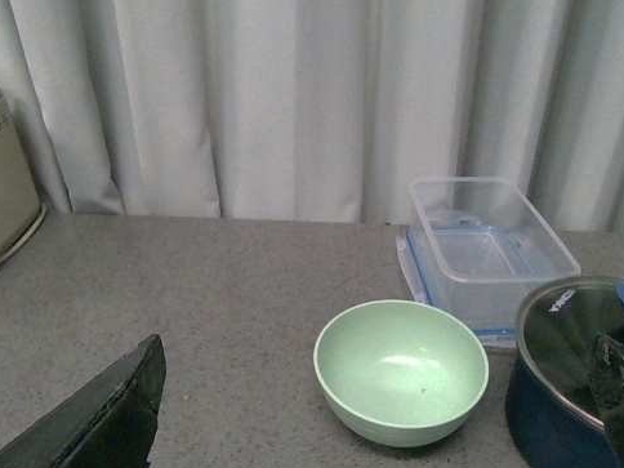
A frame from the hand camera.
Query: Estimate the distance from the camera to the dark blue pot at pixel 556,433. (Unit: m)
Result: 0.331 metres
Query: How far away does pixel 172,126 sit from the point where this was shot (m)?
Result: 0.622 metres
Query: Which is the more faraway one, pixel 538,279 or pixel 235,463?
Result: pixel 538,279
